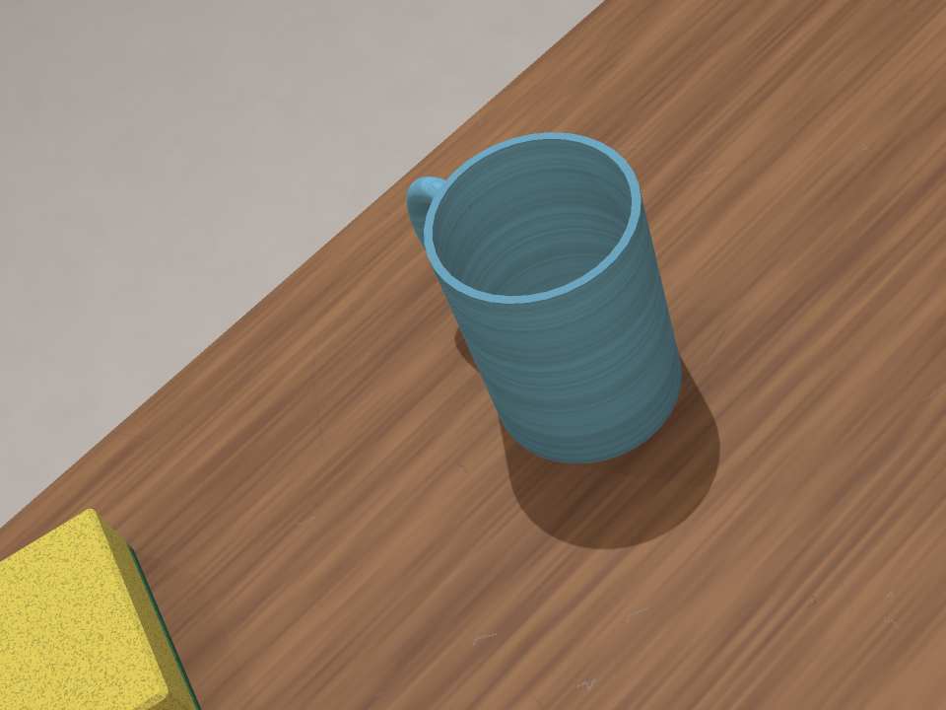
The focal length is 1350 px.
What distance separates the mug at <574, 338> from the camera? (in mm) A rough figure will do.
=> 440mm
distance from camera to point <528, 245>? (in mm) A rough figure will do.
=> 505mm
Let me know the depth of point <232, 472>. (in mm) A rough figure will do.
=> 541mm
Is point <868, 166> set back farther from the camera than point <817, 617>?
=> yes
